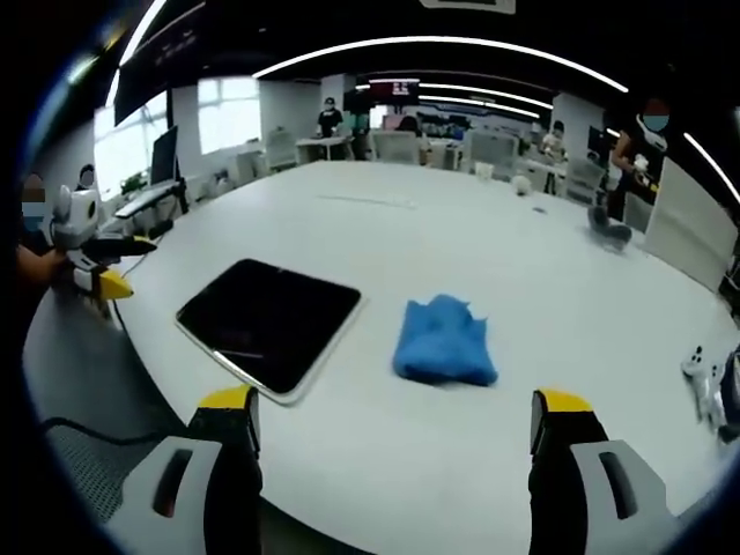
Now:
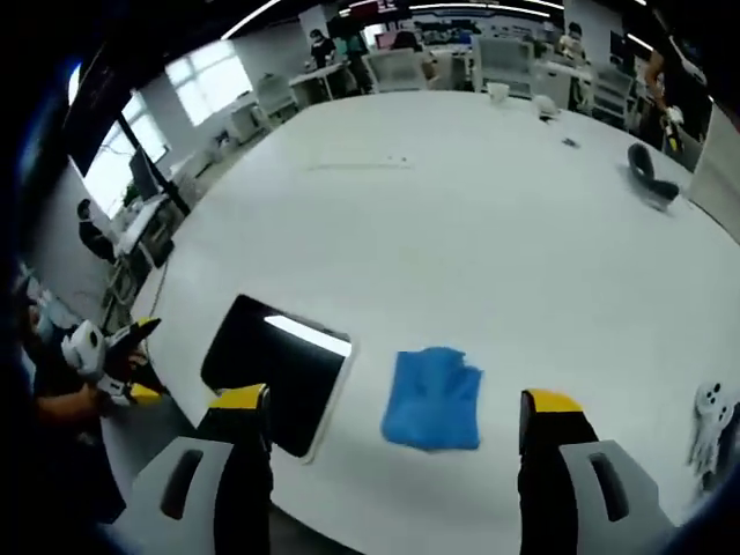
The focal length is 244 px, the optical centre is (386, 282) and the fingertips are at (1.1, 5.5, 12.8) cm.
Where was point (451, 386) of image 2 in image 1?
[464, 324]
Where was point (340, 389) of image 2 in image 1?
[347, 328]
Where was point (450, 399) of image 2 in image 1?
[464, 335]
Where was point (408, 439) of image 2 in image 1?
[422, 371]
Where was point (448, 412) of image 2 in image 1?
[463, 345]
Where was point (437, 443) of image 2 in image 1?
[457, 368]
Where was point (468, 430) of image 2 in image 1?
[484, 363]
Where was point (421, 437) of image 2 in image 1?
[440, 361]
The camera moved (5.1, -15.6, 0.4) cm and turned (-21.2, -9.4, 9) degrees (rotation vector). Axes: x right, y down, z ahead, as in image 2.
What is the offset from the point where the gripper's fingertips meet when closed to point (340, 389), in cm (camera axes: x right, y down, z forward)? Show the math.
Match in image 1: (347, 328)
Lens distortion: small
With the camera's turn undone = (347, 328) rotated by (21.2, 9.4, -9) degrees = (388, 239)
Disparity in y = 239 - 389 = -150 px
Pixels from centre = 239 - 282 = -43 px
Depth = (focal length · move down - pixels from centre · move ahead) / disparity = (244 · (-15.6) - (-43) · 0.4) / (-150) = (-3806.4 - (-17.2)) / (-150) = -3789.2 / (-150) = 25.3 cm
Right of the camera ≈ -5.1 cm
Down from the camera ≈ 12.0 cm
Offset = (right, down, depth) - fingertips = (-5.1, 12.0, 25.3) - (1.1, 5.5, 12.8) = (-6.2, 6.5, 12.5) cm
Is that point where the fingertips would close? no
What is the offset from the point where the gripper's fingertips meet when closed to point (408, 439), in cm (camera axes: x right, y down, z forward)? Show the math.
Match in image 1: (422, 371)
Lens distortion: too large to triangulate
Depth ≈ 19.0 cm
Right of the camera ≈ 2.1 cm
Down from the camera ≈ 14.4 cm
Offset = (right, down, depth) - fingertips = (2.1, 14.4, 19.0) - (1.1, 5.5, 12.8) = (1.0, 8.9, 6.2) cm
Is that point where the fingertips would close? no
